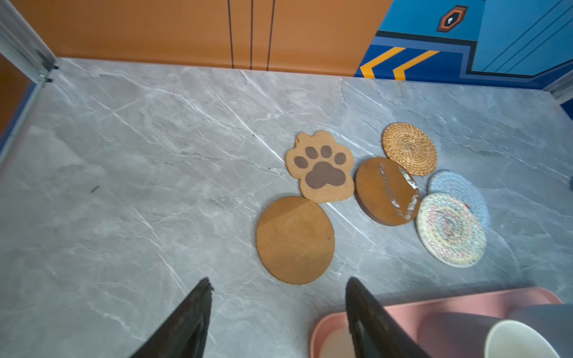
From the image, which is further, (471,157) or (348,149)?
(471,157)

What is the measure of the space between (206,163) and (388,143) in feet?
1.056

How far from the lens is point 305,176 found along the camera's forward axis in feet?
1.042

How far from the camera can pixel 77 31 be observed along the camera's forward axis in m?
0.341

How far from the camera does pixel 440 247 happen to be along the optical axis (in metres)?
0.305

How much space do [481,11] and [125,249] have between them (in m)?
0.688

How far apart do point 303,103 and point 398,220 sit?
0.824 ft

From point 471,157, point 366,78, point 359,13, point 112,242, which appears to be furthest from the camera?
point 366,78

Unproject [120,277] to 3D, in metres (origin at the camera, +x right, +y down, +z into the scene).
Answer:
(-0.187, 0.112, 0.238)

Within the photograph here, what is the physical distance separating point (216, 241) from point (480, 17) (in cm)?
60.1

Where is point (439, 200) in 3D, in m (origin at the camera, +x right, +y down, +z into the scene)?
(0.273, 0.040, 0.341)

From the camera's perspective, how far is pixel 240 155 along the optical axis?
32.3 cm

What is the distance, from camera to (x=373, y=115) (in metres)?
0.403

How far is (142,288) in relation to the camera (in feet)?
0.775

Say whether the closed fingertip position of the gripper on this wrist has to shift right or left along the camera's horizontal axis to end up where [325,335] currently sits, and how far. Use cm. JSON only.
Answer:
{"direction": "right", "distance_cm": 5.4}

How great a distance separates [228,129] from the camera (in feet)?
1.113

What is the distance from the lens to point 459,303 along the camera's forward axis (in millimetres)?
275

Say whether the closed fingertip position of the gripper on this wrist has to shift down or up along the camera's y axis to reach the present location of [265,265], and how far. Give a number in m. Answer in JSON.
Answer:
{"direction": "down", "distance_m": 0.056}

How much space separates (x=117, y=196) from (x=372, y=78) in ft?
1.692

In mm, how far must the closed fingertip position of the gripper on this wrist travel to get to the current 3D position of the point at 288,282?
175

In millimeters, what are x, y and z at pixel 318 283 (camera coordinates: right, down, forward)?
(53, 134, 267)

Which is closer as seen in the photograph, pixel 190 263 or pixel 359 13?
pixel 190 263

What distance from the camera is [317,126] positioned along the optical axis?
37.1 centimetres

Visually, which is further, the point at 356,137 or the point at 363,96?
the point at 363,96

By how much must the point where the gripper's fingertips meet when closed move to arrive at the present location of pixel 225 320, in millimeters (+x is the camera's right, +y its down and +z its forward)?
(-63, 109, 142)

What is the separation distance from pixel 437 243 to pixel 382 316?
1.047 ft

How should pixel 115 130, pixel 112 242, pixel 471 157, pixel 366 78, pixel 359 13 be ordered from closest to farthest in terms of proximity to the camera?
pixel 112 242 < pixel 115 130 < pixel 359 13 < pixel 471 157 < pixel 366 78
